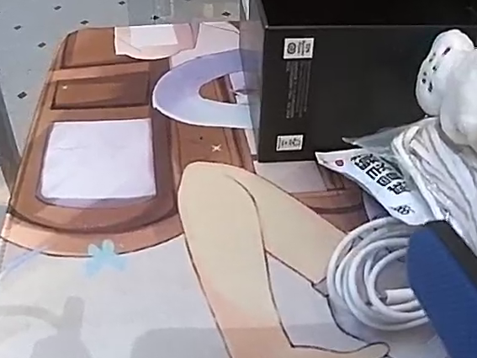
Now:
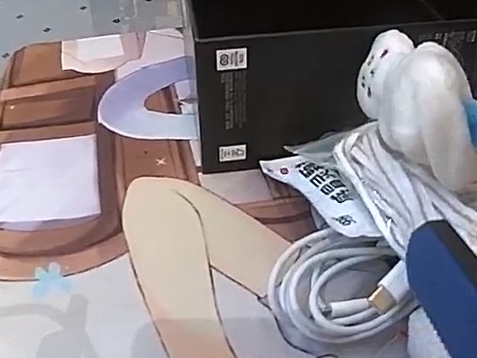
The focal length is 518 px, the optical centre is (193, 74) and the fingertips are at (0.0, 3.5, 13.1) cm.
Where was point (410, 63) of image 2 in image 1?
out of view
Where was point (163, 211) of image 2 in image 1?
[219, 195]
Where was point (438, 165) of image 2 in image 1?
out of view
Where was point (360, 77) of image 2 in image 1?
[421, 72]
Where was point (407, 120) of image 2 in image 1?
[475, 110]
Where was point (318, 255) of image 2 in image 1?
[375, 243]
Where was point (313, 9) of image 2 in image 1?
[369, 8]
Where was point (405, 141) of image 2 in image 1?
[472, 131]
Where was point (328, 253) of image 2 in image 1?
[385, 242]
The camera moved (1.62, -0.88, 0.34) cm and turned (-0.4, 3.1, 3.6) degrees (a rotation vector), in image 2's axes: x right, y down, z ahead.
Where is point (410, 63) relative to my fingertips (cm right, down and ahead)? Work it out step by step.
Match in image 1: out of view, so can't triangulate
Depth ≈ 15.0 cm
Right of the camera ≈ 6.7 cm
Down from the camera ≈ -0.3 cm
Offset = (right, down, depth) - fingertips = (6.7, -0.3, 15.0) - (0.0, 3.5, 13.1) = (6.7, -3.8, 1.9) cm
Would closing now pinch that exact spot? no
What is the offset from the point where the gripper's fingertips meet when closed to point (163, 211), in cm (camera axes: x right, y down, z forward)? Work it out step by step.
Match in image 1: (219, 195)
Lens distortion: small
Without the rotation = (219, 195) rotated by (0.4, -3.1, -3.6) degrees = (198, 190)
Parallax in x = 198 - 163 = 35 px
Pixels from centre = 198 - 193 = 5 px
Depth = (focal length · move right - pixels from centre · move ahead) / parallax = (518 · 1.62 - 5 · 0.34) / 35 = (839.16 - 1.7) / 35 = 837.46 / 35 = 23.9 cm
Right of the camera ≈ -1.4 cm
Down from the camera ≈ 6.5 cm
Offset = (right, down, depth) - fingertips = (-1.4, 6.5, 23.9) - (0.0, 3.5, 13.1) = (-1.4, 3.0, 10.8) cm
Would closing now pinch that exact spot? no
